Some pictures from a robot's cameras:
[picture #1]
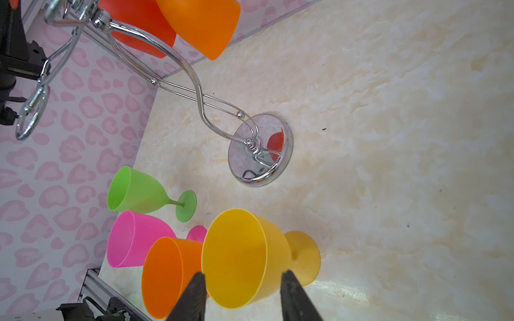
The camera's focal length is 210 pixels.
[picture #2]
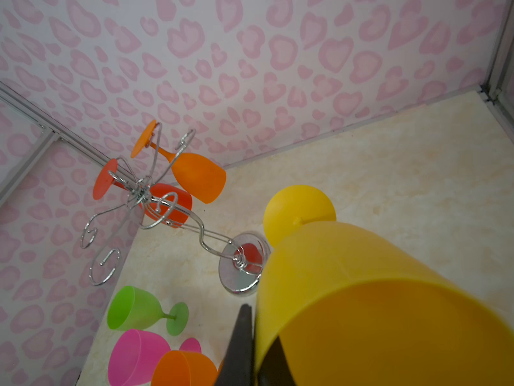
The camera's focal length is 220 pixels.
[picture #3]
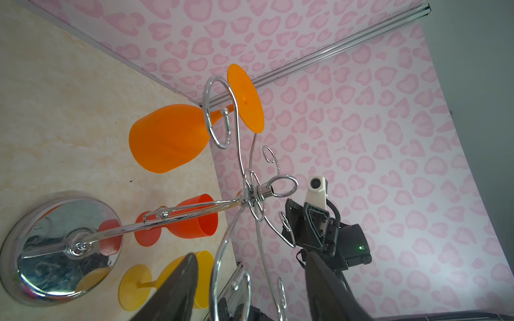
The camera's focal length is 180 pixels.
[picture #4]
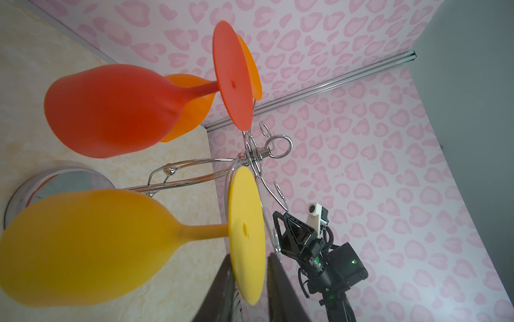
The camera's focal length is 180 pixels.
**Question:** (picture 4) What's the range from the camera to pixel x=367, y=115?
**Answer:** 77.7 cm

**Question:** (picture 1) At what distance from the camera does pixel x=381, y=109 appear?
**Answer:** 33.6 cm

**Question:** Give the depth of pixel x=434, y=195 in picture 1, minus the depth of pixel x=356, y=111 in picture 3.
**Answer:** -46.6 cm

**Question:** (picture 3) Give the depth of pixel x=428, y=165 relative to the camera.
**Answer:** 67.2 cm

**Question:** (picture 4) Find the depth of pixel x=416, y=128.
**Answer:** 72.6 cm

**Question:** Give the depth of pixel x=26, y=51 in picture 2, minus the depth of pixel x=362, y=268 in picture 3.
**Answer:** -15.4 cm

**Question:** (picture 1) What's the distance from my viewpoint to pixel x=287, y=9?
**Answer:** 54.8 cm

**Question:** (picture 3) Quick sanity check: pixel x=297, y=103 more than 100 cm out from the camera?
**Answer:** no

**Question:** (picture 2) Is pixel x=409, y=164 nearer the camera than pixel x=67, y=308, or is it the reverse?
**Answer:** pixel x=409, y=164

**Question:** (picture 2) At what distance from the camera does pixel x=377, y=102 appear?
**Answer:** 57.4 cm

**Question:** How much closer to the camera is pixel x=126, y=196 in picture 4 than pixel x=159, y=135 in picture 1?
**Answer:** 54.4 cm

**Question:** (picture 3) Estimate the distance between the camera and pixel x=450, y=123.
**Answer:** 65.5 cm

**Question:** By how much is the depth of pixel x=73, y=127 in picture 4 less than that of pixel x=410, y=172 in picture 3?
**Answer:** 53.0 cm

